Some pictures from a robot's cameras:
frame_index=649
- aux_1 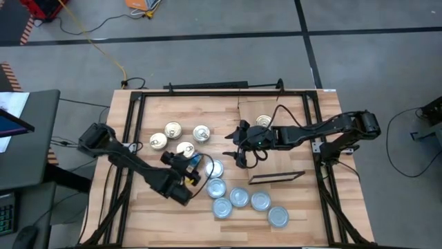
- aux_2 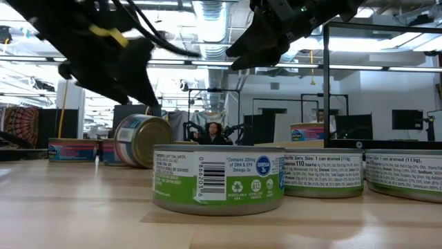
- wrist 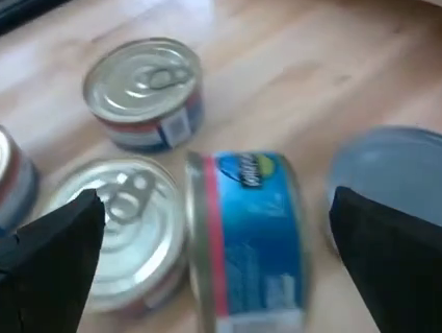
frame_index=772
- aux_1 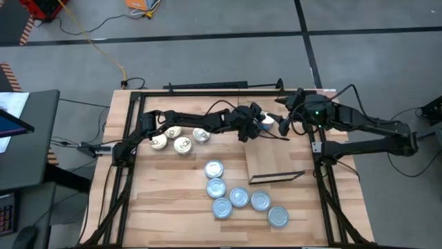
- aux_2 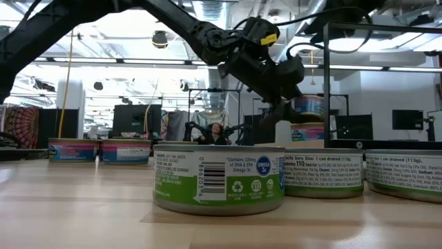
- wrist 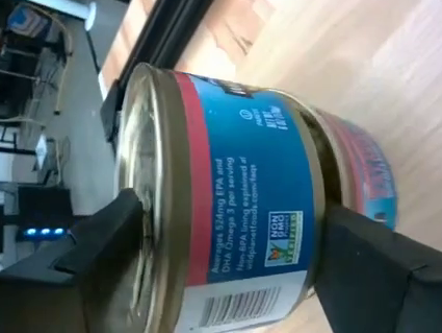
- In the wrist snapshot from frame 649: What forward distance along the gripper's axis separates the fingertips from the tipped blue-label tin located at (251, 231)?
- 16 mm
